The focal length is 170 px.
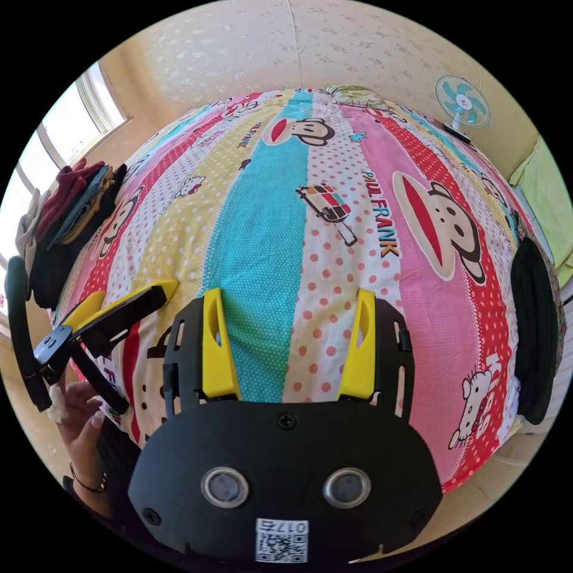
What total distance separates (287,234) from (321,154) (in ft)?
0.700

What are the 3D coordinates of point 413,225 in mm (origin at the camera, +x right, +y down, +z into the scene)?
(163, -88, 172)

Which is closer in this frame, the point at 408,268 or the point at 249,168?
the point at 408,268

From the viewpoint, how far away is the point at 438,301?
135mm

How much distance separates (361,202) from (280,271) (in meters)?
0.151

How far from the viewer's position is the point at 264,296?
0.513 feet

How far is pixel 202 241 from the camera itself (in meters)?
0.183

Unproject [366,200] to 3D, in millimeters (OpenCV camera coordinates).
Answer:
(107, -127, 197)

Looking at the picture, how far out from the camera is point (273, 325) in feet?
0.480

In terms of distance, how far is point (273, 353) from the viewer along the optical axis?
0.138 meters

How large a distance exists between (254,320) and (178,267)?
0.119m

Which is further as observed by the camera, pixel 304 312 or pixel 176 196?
pixel 176 196

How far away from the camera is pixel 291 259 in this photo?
16.9 cm

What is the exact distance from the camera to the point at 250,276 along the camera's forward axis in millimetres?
164

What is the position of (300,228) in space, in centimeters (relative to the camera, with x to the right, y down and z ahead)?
(1.3, -7.3, 18.2)

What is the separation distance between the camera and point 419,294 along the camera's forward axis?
142 millimetres

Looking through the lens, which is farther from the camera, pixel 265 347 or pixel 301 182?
pixel 301 182

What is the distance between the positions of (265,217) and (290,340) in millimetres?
144

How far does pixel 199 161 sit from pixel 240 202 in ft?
0.733

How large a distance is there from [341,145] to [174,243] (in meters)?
0.369

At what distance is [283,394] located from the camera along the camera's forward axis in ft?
0.413
